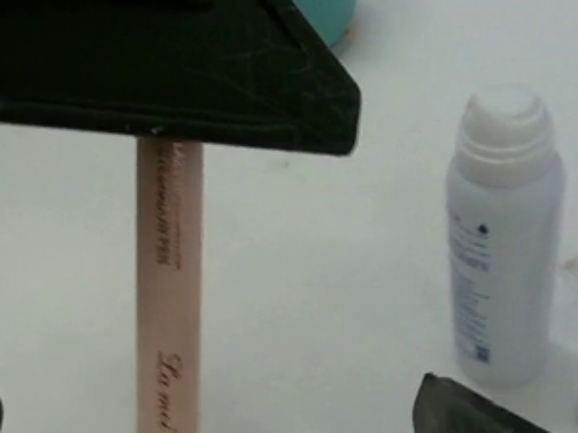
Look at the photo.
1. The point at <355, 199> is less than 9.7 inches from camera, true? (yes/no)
No.
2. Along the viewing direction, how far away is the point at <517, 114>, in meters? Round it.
0.27 meters.
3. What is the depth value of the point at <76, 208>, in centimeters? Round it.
53 centimeters.
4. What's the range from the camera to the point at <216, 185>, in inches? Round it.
20 inches.
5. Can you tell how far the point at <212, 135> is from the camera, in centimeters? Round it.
13 centimeters.
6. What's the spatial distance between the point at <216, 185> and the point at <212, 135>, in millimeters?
384 millimeters.
